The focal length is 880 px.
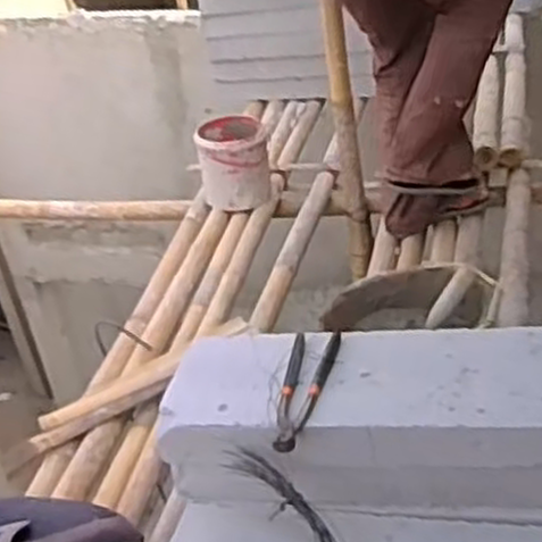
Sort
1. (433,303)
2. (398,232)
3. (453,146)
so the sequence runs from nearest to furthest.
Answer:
(433,303) < (453,146) < (398,232)

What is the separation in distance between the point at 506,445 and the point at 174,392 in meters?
0.470

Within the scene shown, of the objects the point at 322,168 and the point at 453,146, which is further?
the point at 322,168

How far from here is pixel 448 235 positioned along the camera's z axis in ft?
6.807

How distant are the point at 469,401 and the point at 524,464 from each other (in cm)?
10.1

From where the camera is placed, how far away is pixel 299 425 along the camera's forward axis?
111.1cm

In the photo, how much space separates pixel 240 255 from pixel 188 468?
3.435ft

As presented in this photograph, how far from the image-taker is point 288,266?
6.862 feet

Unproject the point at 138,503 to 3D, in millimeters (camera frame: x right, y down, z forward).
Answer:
(-229, 402, 1510)

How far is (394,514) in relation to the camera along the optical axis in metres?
1.159

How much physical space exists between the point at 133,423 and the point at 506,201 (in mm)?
1119

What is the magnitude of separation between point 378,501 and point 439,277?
0.509 m

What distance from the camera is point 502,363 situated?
112.4cm

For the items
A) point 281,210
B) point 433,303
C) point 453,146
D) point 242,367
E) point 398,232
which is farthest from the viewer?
point 281,210

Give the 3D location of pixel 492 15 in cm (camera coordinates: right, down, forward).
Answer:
(44.9, -51.3, 181.1)

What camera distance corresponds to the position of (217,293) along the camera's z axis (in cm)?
205.0

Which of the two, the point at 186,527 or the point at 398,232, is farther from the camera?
the point at 398,232

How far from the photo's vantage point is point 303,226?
2.247 meters

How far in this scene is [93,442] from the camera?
163.7 centimetres

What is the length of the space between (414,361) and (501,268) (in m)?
0.835

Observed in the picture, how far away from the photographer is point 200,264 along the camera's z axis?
7.122 ft

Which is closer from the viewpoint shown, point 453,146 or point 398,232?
point 453,146

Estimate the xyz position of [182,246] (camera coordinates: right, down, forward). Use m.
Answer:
(-0.220, -0.060, 2.247)
